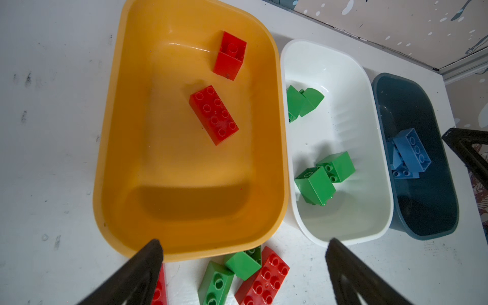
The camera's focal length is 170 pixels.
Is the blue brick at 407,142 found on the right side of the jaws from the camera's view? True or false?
true
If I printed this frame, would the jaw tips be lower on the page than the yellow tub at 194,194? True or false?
true
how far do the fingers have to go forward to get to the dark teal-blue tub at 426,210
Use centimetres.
16.5 centimetres
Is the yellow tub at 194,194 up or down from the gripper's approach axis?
down
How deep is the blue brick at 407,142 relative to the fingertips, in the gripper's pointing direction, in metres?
0.192 metres
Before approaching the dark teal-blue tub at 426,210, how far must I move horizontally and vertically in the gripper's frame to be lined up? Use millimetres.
335 millimetres right / 145 millimetres down
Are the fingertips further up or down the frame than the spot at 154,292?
up
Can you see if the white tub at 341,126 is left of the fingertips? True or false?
false
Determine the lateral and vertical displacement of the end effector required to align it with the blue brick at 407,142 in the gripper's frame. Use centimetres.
27.5 centimetres right / 3.0 centimetres down
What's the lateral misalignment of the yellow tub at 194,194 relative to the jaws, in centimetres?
5.6 centimetres left
